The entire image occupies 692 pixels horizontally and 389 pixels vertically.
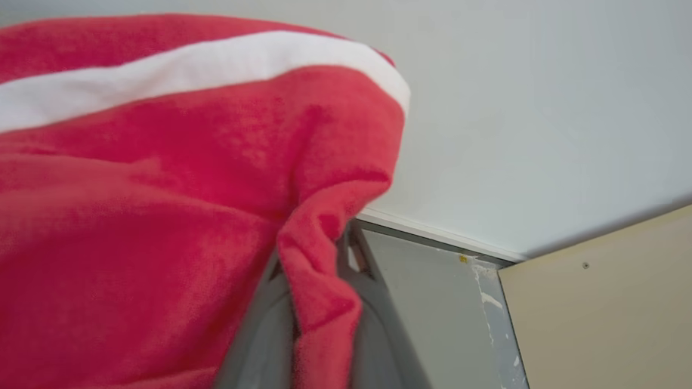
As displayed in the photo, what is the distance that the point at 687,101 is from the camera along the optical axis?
17.31 inches

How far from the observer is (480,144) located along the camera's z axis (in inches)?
19.57

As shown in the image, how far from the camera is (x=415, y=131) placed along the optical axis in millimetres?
470

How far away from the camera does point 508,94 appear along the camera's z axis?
1.427ft

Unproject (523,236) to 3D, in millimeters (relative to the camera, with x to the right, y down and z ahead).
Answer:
(318, 75, 672)

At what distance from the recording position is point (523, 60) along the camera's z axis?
0.40 meters

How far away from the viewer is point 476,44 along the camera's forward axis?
38.1 centimetres

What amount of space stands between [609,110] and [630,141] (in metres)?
0.07

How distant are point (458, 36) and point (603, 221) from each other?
47.1 centimetres

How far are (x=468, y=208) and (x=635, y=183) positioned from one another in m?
0.24

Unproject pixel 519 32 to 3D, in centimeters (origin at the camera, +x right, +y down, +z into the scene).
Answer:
(16.9, -15.9, 37.4)

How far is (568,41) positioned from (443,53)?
12.5 cm

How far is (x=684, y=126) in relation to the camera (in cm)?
46.9

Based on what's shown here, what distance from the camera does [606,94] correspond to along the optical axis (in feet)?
1.44

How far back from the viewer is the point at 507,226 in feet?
2.16

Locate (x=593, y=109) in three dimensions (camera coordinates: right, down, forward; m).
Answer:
(0.298, -0.102, 0.458)
